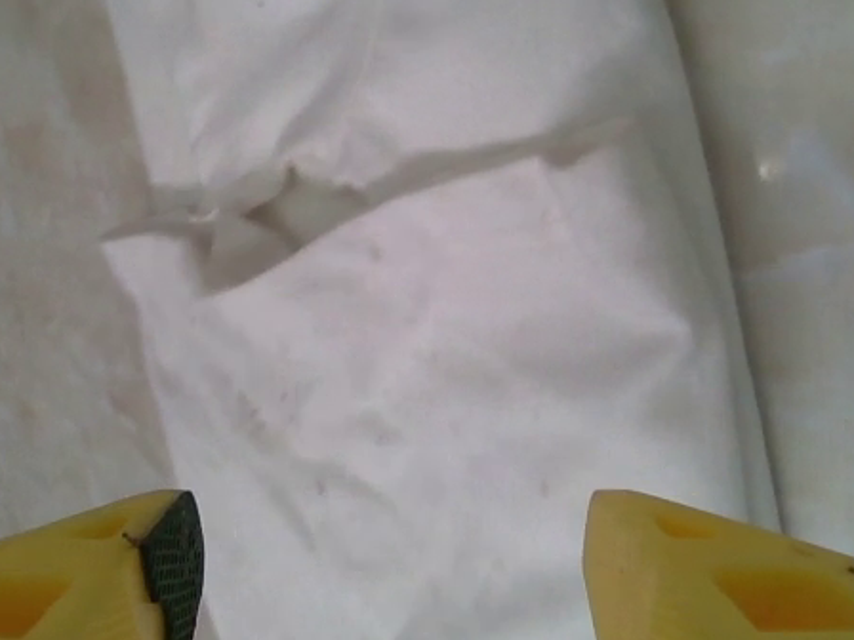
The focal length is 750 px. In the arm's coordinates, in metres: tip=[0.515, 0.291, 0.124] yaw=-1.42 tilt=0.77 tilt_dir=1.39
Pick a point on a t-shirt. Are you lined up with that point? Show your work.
T-shirt: pixel (426, 351)
Spot straight below the gripper: (667, 345)
Error right in the image ≈ -0.069 m
Error up in the image ≈ -0.020 m
Image right, in the arm's axes = (cos(yaw), sin(yaw)) = (cos(-1.42), sin(-1.42)) = (0.150, -0.989)
Image up, in the arm's axes = (-sin(yaw), cos(yaw)) = (0.989, 0.150)
Move = error right * image right + error up * image up = -0.069 * (0.150, -0.989) + (-0.020) * (0.989, 0.150) = (-0.030, 0.065) m
Target = tip + move = (0.515, 0.291) + (-0.030, 0.065) = (0.485, 0.356) m
Length of the move = sqrt((-0.030)^2 + 0.065^2) = 0.072 m
Lined up (within 0.02 m)? 0.072 >= 0.02, so no
